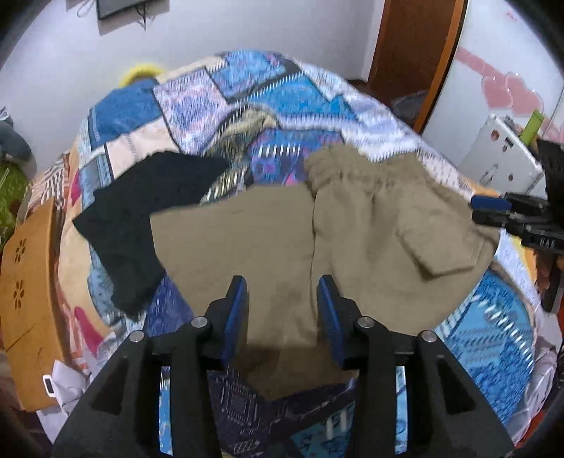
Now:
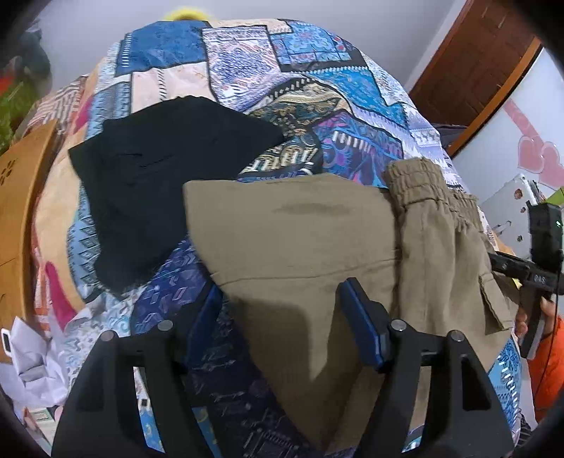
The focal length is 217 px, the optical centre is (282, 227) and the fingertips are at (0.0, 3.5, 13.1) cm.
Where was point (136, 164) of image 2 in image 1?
[127, 219]
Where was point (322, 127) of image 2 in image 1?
[254, 147]
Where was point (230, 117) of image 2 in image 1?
[190, 162]
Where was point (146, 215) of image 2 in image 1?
[141, 254]
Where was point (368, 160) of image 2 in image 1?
[300, 159]
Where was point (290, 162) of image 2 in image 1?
[233, 185]
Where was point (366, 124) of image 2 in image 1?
[293, 131]
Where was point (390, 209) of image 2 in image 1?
[311, 196]
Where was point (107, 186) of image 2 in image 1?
[109, 241]
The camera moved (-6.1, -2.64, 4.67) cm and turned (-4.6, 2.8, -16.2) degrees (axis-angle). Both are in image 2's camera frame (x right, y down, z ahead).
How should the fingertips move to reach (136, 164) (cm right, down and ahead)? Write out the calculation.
Same point in image 1: (127, 219)
Lens distortion: too large to triangulate
Depth by eye: about 22.1 cm
Right of the camera: about -18.6 cm
Down from the camera: about -8.0 cm
Offset = (right, down, depth) - fingertips = (-18.6, -8.0, 22.1) - (0.0, 3.5, 13.1) = (-18.6, -11.5, 9.0) cm
Would the fingertips close on that exact spot? no
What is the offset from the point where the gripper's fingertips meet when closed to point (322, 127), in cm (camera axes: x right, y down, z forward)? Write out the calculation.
Same point in image 1: (254, 147)
Lens distortion: too large to triangulate
Depth by eye: about 21.0 cm
Right of the camera: about 4.2 cm
Down from the camera: about -10.7 cm
Offset = (right, down, depth) - fingertips = (4.2, -10.7, 21.0) - (0.0, 3.5, 13.1) = (4.2, -14.2, 7.9) cm
Would the fingertips close on that exact spot? no
